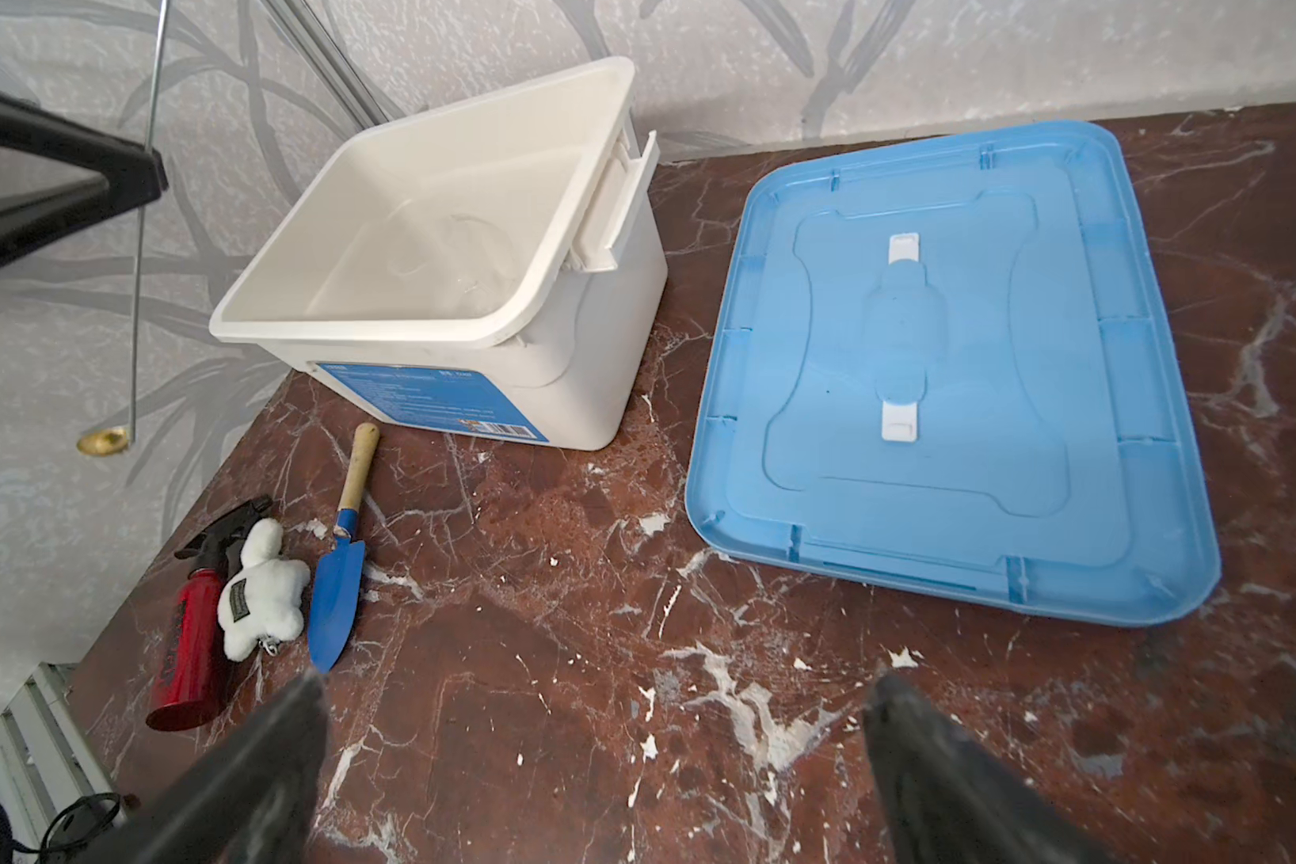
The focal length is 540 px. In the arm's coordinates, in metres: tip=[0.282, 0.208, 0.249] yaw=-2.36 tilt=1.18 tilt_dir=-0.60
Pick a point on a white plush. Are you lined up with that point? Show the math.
White plush: at (277, 578)
Spot straight below the gripper: (785, 792)
Offset right in the picture ≈ -0.373 m
Offset up in the picture ≈ 0.150 m
Picture right, in the arm's axes = (cos(yaw), sin(yaw)) = (cos(-2.36), sin(-2.36)) = (-0.710, -0.704)
Picture up, in the arm's axes = (-sin(yaw), cos(yaw)) = (0.704, -0.710)
Move = offset right · picture right + offset up · picture up = -0.373 · (-0.710, -0.704) + 0.150 · (0.704, -0.710) = (0.370, 0.156) m
Goal = tip + move = (0.282, 0.208) + (0.370, 0.156) = (0.652, 0.364) m
Length of the move = √(0.370² + 0.156²) = 0.402 m
Lined up (within 0.02 m)? 0.402 ≥ 0.02, so no
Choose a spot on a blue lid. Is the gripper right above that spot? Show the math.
Blue lid: at (948, 430)
Spot straight below the gripper: (785, 792)
Offset right in the picture ≈ 0.134 m
Offset up in the picture ≈ 0.160 m
Picture right, in the arm's axes = (cos(yaw), sin(yaw)) = (cos(-2.36), sin(-2.36)) = (-0.710, -0.704)
Picture up, in the arm's axes = (-sin(yaw), cos(yaw)) = (0.704, -0.710)
Move = offset right · picture right + offset up · picture up = 0.134 · (-0.710, -0.704) + 0.160 · (0.704, -0.710) = (0.017, -0.208) m
Goal = tip + move = (0.282, 0.208) + (0.017, -0.208) = (0.299, 0.000) m
Length of the move = √(0.017² + (-0.208)²) = 0.209 m
Lined up (within 0.02 m)? 0.209 ≥ 0.02, so no
